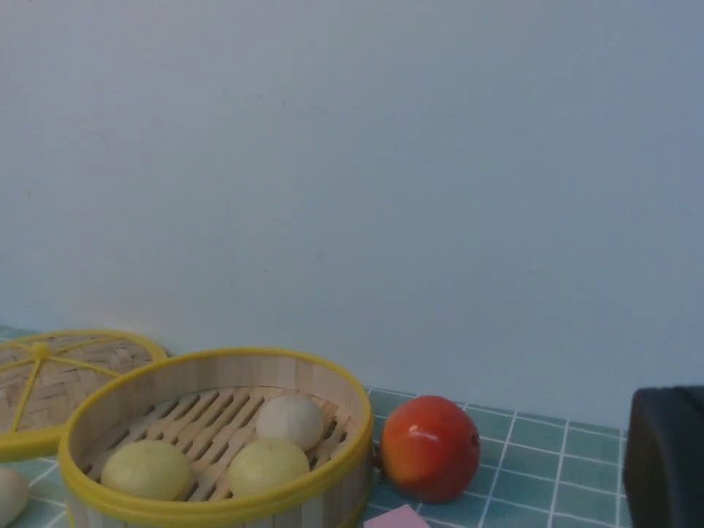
1. Could you figure out which of the spot at <630, 117> and the spot at <348, 318> is farther away?
the spot at <348, 318>
2. What is the distance between the camera and the spot at <215, 385>?
613 mm
3. How far back from the lens is the spot at <626, 325>?
556 mm
4. What depth does the camera see the spot at <283, 370> at?
617 mm
5. Estimate the distance that separates the spot at <630, 117> and the spot at <485, 339>.
232 mm
6. I'd like the distance from the camera to the spot at <485, 339>.
611 mm
7. Depth reading at the spot at <174, 116>?
648 mm
